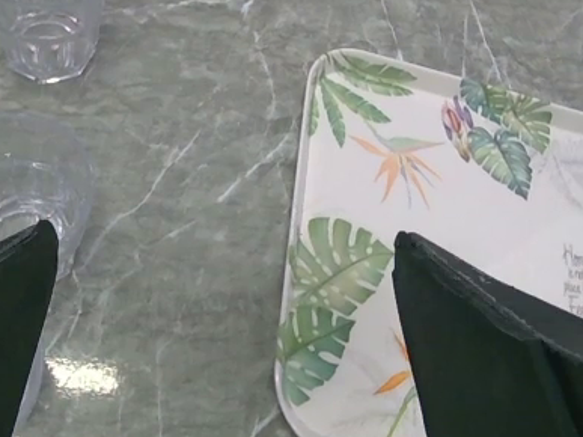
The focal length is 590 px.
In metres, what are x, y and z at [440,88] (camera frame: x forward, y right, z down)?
(0.503, 0.126, -0.111)

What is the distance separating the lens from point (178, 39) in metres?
0.453

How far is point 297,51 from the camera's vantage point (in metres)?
0.484

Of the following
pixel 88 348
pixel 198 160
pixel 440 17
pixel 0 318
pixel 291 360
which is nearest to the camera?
pixel 0 318

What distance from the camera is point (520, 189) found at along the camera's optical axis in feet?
1.601

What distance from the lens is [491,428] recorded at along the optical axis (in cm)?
9.5

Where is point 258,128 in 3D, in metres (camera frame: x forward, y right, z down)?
(0.443, -0.025, -0.068)

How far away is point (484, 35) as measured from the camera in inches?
22.07

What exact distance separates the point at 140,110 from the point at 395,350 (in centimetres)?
24.3

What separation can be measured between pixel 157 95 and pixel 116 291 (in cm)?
15.1

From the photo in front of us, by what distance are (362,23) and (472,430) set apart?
0.468 meters

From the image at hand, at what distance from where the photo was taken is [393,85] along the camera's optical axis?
495mm

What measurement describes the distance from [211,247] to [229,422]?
110mm

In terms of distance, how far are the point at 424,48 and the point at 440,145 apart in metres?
0.104

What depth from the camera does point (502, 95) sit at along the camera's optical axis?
0.510 m

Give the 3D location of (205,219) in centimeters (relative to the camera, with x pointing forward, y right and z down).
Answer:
(40.2, -5.9, 0.0)

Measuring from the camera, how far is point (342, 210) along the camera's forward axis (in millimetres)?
432

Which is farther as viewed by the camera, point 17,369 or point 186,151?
point 186,151

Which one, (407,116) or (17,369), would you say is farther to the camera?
(407,116)

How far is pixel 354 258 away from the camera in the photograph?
0.419 meters

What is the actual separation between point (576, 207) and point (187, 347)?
337 mm

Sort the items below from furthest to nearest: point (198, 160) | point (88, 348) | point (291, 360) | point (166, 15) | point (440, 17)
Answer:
point (440, 17)
point (166, 15)
point (198, 160)
point (291, 360)
point (88, 348)

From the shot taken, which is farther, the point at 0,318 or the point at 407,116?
the point at 407,116
